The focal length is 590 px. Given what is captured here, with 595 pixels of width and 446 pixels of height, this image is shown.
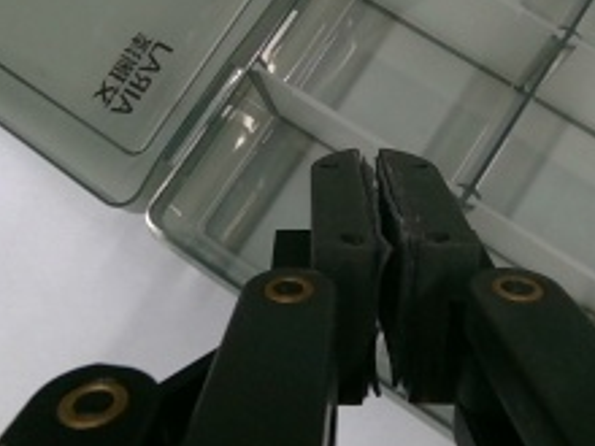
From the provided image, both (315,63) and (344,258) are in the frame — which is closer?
(344,258)

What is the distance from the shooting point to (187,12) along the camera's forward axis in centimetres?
19.1

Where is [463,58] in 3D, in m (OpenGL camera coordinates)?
(0.053, 0.053, -0.183)

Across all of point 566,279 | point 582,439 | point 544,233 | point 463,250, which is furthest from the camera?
point 544,233

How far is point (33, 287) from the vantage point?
0.193 m

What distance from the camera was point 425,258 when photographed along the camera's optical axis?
0.078 m

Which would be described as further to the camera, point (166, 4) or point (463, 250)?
point (166, 4)

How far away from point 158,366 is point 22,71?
10.6 cm

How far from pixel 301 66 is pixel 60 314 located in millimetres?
111

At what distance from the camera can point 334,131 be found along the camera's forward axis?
0.519 feet

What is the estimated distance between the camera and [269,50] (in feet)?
0.622

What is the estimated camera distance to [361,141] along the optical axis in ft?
0.491

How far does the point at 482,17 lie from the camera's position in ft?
0.507

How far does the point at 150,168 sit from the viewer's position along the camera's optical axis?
17.9 cm

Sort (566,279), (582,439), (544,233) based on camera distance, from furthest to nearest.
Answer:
1. (544,233)
2. (566,279)
3. (582,439)

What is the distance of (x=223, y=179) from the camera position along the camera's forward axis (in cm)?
18.8

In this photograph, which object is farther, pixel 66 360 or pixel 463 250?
pixel 66 360

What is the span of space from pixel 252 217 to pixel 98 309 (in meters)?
0.057

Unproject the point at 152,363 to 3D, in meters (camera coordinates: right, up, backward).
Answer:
(-0.044, -0.043, -0.186)

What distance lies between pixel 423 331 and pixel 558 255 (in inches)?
2.78

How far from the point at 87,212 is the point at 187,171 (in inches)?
1.50

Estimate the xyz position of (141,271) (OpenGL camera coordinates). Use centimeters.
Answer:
(-4.9, -1.5, -19.0)

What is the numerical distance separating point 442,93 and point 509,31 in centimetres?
3.4
